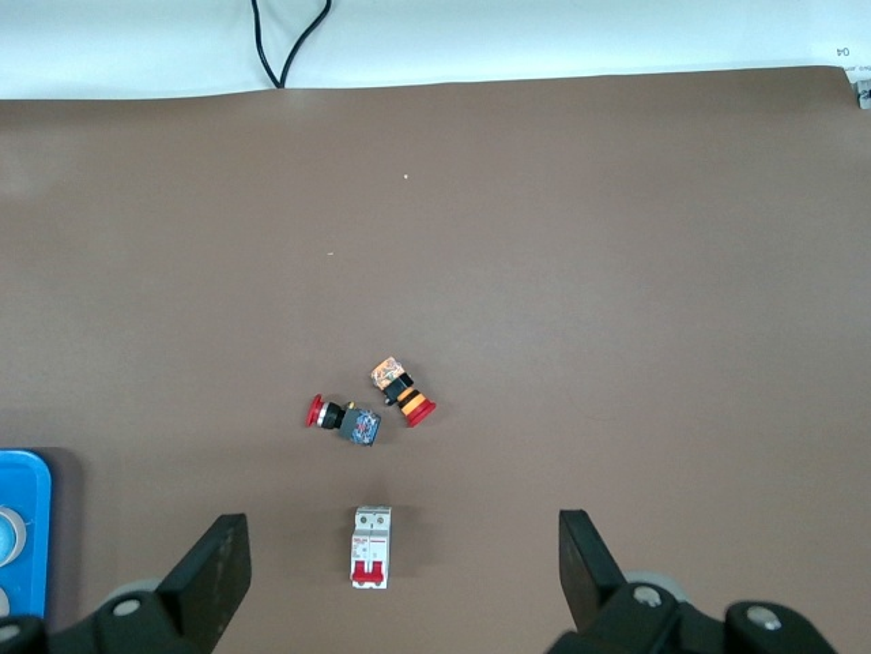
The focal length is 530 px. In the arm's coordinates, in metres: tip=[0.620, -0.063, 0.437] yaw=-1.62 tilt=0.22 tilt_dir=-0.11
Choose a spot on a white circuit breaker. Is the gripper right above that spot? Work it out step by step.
White circuit breaker: pixel (370, 544)
Going straight down, the gripper lands at: (421, 421)
Offset right in the picture ≈ -0.052 m
Offset up in the picture ≈ -0.119 m
Picture right, in the arm's axes = (cos(yaw), sin(yaw)) = (cos(-1.62), sin(-1.62)) = (-0.049, -0.999)
Picture up, in the arm's axes = (-sin(yaw), cos(yaw)) = (0.999, -0.049)
Move = offset right × picture right + offset up × picture up = -0.052 × (-0.049, -0.999) + (-0.119) × (0.999, -0.049) = (-0.116, 0.058) m
Target = tip + move = (0.620, -0.063) + (-0.116, 0.058) = (0.504, -0.005) m
Distance to move = √((-0.116)² + 0.058²) = 0.130 m
Lined up (within 0.02 m)? 0.130 ≥ 0.02, so no
